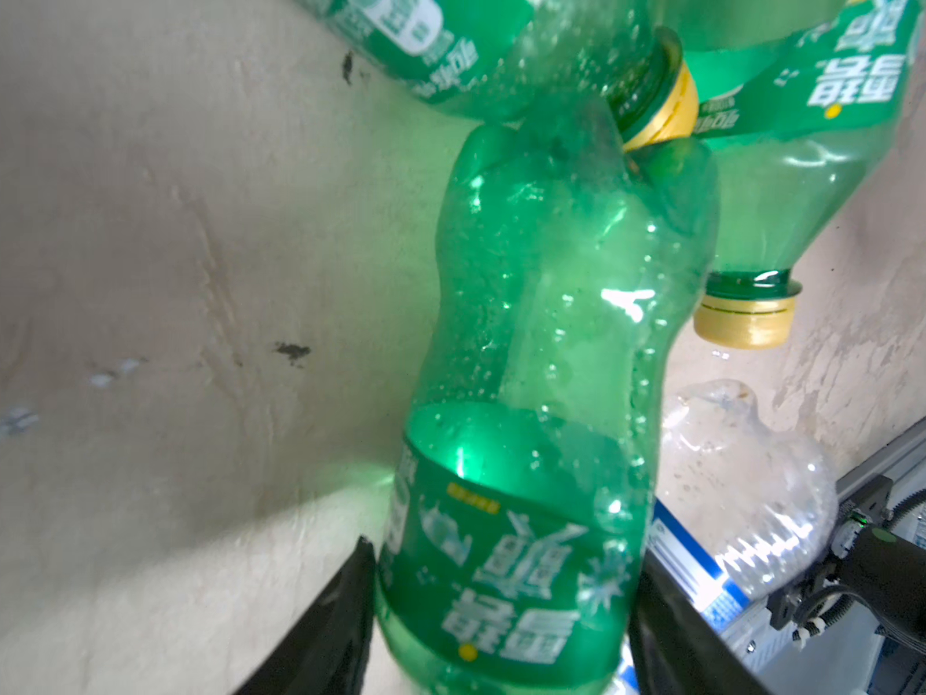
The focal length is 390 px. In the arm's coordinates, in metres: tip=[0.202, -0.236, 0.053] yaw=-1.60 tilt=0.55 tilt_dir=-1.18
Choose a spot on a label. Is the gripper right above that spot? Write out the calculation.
Label: pixel (510, 585)
Spot straight below the gripper: (495, 561)
Offset right in the image: about -0.008 m (measured in the arm's xy plane; from this camera angle, the point appears right of the landing spot)
Offset up in the image: about 0.015 m (measured in the arm's xy plane; from this camera angle, the point appears below the landing spot)
Image right, in the arm's axes = (cos(yaw), sin(yaw)) = (cos(-1.60), sin(-1.60)) = (-0.029, -1.000)
Image up, in the arm's axes = (-sin(yaw), cos(yaw)) = (1.000, -0.029)
Move = offset right * image right + offset up * image up = -0.008 * (-0.029, -1.000) + 0.015 * (1.000, -0.029) = (0.015, 0.008) m
New position = tip + move = (0.202, -0.236) + (0.015, 0.008) = (0.217, -0.228) m
Length of the move = sqrt(0.015^2 + 0.008^2) = 0.017 m
Lined up (within 0.02 m)? 0.017 < 0.02, so yes
